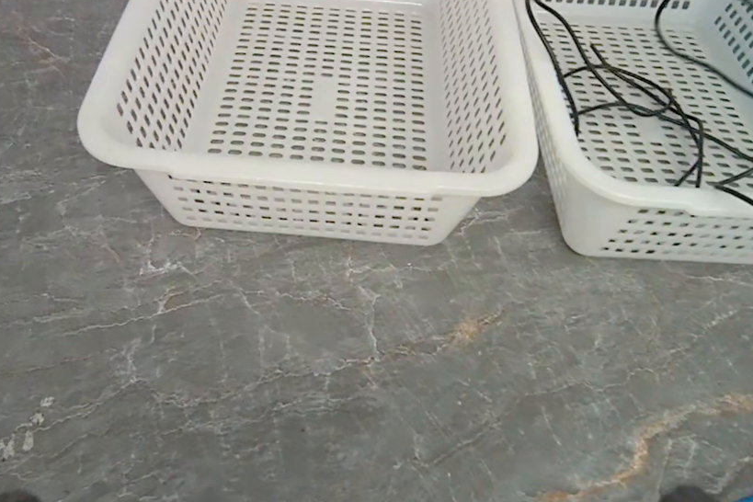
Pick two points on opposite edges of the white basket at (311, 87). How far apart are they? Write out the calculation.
Actual span: about 26.6 cm
Opposite edges: (112, 38), (524, 71)
Apparent span = sqrt((524 - 112)^2 + (71 - 38)^2) = 413 px
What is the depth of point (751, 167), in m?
0.491
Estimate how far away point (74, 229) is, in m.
0.435
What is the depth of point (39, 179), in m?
0.464
